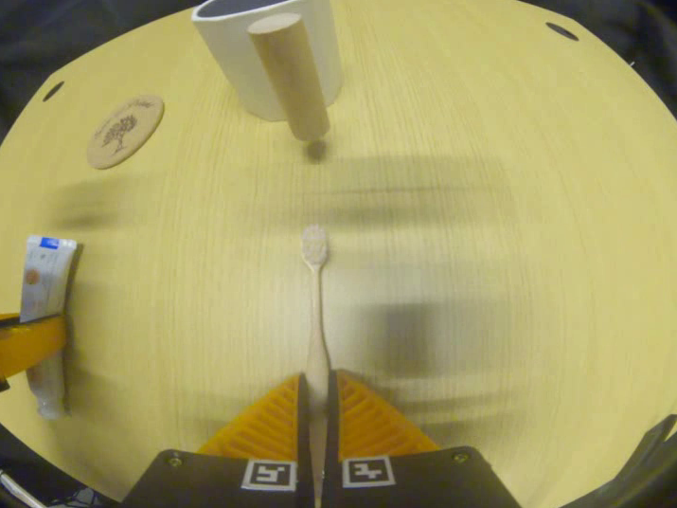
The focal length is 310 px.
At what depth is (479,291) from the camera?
15.1 cm

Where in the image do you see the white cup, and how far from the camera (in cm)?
[267,38], 8.7 cm

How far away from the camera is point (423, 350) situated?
0.146 metres

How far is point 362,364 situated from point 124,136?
0.914 ft

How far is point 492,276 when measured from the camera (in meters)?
0.153

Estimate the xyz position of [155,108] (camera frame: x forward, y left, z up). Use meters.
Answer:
(0.208, 0.162, 0.150)

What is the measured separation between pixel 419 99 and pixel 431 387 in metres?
0.210

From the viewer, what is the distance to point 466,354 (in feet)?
0.469

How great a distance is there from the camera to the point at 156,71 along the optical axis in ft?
0.764

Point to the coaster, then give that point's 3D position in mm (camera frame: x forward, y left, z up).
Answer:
(125, 131), at (204, 190, 127)

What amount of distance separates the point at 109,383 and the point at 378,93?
306 millimetres

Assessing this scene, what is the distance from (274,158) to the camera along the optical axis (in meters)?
0.183

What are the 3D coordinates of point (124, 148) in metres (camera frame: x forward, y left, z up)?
(0.198, 0.181, 0.104)

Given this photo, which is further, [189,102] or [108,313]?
[189,102]

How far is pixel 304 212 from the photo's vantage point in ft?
0.561

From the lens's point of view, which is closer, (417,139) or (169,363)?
(169,363)

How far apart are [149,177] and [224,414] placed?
192 millimetres

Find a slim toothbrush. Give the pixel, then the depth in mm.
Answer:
(315, 313), 153 mm

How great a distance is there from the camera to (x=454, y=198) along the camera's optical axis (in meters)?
0.166
